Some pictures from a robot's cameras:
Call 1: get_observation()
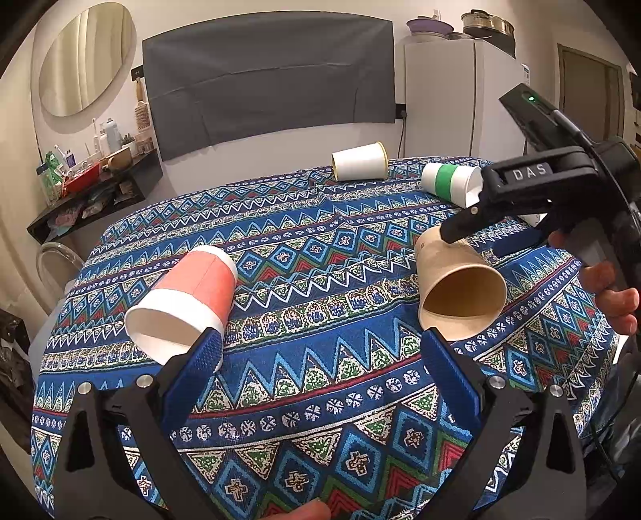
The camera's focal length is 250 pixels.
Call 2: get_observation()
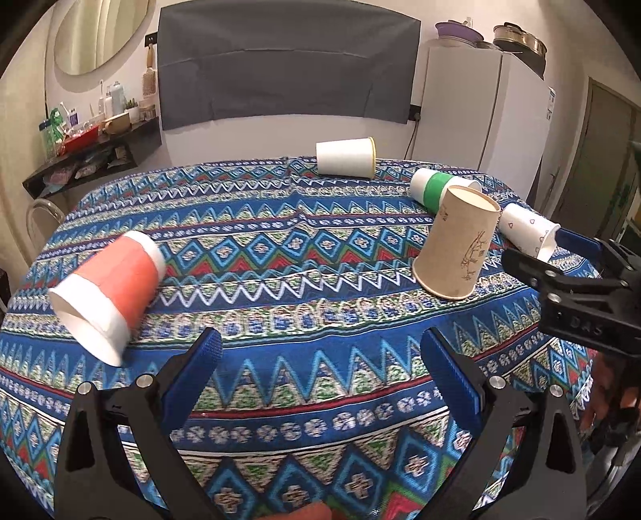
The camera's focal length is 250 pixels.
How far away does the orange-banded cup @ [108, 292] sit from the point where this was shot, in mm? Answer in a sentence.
It's roughly 111 mm from the lens.
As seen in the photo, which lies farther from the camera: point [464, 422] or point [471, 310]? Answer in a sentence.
Point [471, 310] lies farther out.
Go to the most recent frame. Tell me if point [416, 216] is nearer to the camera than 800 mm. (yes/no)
Yes
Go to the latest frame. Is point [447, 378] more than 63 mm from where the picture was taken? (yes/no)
Yes
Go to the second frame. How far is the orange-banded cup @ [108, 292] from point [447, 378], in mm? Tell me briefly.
About 187 mm, straight-line.
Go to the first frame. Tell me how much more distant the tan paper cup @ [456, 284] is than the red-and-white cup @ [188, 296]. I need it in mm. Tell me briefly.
Around 61 mm deeper.
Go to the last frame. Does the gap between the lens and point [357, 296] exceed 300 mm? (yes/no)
No
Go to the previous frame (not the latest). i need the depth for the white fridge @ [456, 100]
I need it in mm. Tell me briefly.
Approximately 775 mm.
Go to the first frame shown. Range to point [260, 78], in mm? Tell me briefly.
Roughly 808 mm.
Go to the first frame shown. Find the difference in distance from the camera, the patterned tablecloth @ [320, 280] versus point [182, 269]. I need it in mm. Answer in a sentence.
My estimate is 69 mm.
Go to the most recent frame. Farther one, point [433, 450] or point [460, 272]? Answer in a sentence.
I think point [460, 272].
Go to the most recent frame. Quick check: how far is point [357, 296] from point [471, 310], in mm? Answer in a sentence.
It's about 112 mm.
